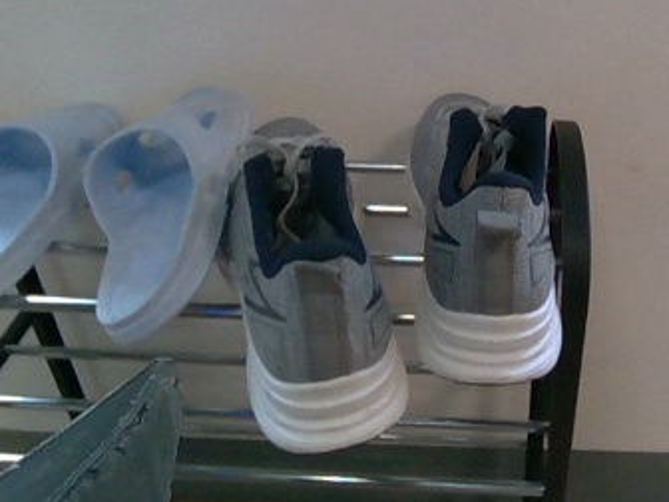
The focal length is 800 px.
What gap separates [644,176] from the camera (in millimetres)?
588

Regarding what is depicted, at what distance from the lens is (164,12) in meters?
0.587

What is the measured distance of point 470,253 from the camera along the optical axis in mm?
413

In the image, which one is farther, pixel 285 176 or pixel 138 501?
pixel 285 176

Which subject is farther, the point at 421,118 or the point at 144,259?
the point at 421,118

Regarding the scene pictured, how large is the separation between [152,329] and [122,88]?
237mm

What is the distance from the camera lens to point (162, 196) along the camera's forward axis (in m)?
0.497

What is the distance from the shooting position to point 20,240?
517 millimetres

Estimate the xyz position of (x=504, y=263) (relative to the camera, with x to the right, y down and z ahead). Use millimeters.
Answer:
(89, 7, 406)

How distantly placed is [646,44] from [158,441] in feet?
1.721

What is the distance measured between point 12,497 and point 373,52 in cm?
52.5

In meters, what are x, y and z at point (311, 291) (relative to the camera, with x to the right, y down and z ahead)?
(-0.011, 0.021, 0.430)

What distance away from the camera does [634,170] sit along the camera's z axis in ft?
1.923

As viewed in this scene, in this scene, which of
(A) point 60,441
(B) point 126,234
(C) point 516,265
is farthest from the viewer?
(B) point 126,234

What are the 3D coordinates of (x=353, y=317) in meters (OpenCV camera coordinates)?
(0.011, 0.036, 0.444)

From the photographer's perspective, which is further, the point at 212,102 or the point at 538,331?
the point at 212,102

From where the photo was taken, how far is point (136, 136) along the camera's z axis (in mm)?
501

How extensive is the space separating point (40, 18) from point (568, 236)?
1.385 ft

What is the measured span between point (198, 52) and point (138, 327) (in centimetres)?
23.1

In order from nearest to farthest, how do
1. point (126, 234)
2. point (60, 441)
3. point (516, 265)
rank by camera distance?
point (60, 441), point (516, 265), point (126, 234)

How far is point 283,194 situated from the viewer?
1.467 feet

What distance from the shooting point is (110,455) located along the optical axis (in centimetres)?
8.5

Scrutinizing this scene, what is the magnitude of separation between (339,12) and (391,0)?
1.52 inches
